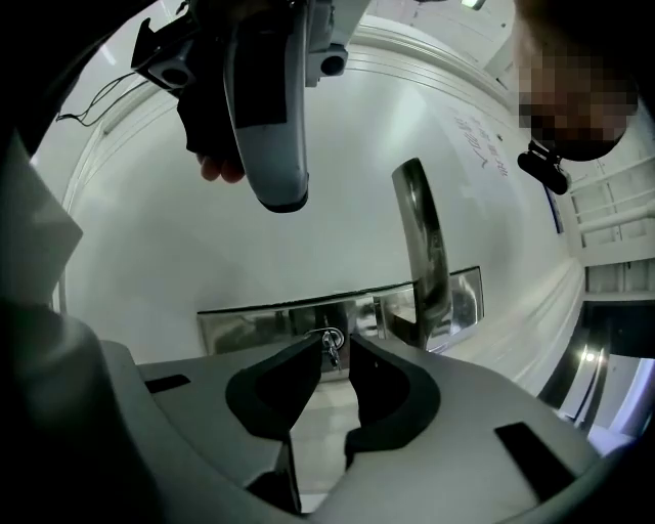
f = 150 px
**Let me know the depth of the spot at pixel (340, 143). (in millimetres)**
Approximately 165 millimetres.

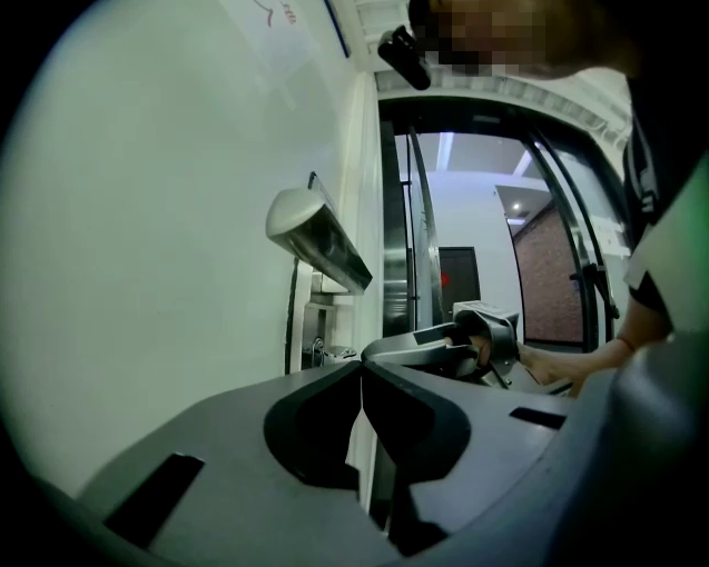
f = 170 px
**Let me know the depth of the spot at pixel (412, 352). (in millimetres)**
Approximately 139 millimetres.

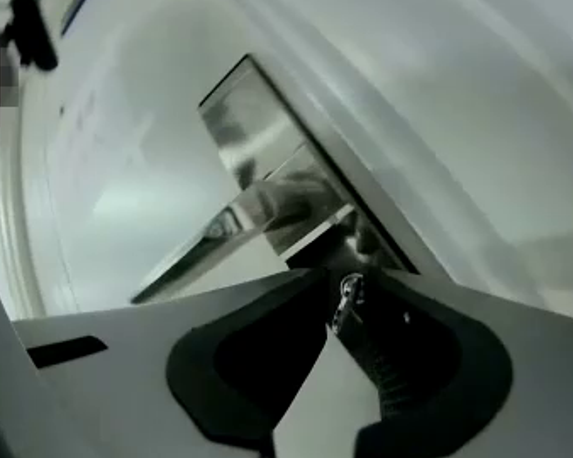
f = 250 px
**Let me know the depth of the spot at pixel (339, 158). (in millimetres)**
Approximately 162 millimetres.

